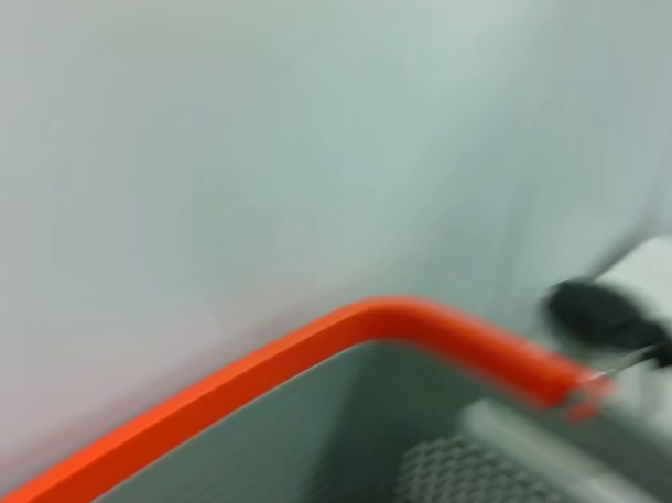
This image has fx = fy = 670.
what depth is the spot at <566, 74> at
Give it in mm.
541 mm
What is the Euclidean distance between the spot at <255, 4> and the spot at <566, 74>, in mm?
341 mm
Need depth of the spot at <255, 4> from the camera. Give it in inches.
11.0 in
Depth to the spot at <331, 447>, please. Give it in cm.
40.6 cm
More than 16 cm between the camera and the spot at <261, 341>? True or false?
True
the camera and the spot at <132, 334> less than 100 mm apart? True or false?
False
